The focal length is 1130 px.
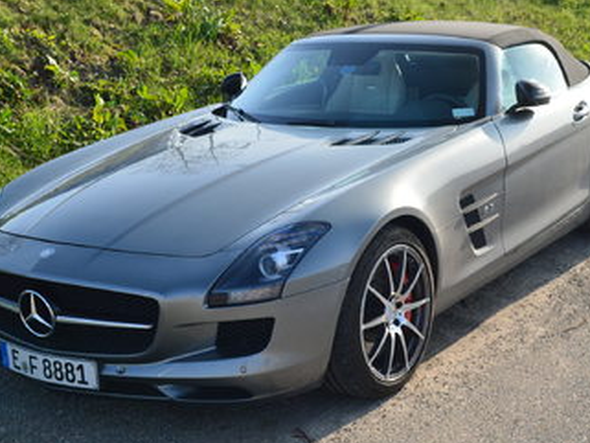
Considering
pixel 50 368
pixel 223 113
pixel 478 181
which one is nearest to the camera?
pixel 50 368

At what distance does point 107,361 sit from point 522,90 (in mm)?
2635

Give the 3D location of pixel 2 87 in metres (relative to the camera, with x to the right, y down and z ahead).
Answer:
(-2.22, -1.02, 8.56)

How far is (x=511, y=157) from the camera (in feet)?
18.2

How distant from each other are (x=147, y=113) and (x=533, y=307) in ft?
14.3

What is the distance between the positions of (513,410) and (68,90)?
18.2 feet

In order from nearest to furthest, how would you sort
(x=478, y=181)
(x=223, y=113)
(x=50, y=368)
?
1. (x=50, y=368)
2. (x=478, y=181)
3. (x=223, y=113)

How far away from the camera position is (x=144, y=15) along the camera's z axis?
10746 mm

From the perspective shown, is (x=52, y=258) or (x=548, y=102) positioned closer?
(x=52, y=258)

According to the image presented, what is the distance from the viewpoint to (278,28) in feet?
38.8

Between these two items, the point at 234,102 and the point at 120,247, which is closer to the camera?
the point at 120,247

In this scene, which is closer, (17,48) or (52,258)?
(52,258)

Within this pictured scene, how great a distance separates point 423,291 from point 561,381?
70 centimetres

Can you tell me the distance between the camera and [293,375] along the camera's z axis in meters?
4.22

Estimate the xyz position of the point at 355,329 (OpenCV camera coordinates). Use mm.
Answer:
(235, 420, 4373)

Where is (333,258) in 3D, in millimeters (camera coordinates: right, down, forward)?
(147, 140, 4289)

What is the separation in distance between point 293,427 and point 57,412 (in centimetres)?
97

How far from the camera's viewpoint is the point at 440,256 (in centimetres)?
488

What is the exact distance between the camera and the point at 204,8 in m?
11.1

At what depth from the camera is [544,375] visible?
4.86 meters

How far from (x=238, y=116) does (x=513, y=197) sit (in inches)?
59.5

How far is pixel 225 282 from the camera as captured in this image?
4.12m

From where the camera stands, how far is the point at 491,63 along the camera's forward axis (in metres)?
5.83
